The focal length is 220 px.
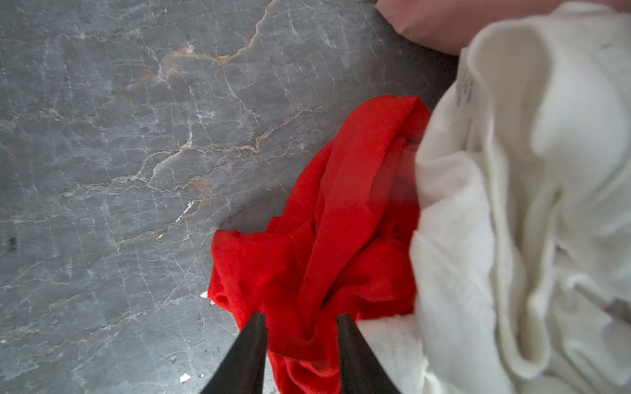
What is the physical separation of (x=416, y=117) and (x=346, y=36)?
95 millimetres

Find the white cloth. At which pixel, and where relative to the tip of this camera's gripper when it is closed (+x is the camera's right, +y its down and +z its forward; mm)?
(512, 204), offset (82, -47, -9)

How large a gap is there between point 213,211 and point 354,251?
10.5 centimetres

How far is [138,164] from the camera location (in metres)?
0.15

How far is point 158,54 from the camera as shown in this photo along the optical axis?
160mm

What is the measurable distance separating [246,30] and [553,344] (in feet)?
0.77

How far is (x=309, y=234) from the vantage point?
0.409 feet

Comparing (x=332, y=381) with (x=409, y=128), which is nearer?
(x=332, y=381)

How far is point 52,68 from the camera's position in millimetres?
153

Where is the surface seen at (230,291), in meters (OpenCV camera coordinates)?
(-0.038, 0.048, 0.119)

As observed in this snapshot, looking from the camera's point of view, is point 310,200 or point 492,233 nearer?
point 492,233

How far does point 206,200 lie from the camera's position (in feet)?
0.52

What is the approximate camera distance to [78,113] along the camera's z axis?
0.15 meters

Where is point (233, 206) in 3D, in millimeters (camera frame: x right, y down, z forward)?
(-50, 7, 160)

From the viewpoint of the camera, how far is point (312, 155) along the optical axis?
16.7 centimetres

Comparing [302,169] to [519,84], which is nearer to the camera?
[519,84]

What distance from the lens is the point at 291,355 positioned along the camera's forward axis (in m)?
0.10

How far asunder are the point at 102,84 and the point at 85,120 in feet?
0.09
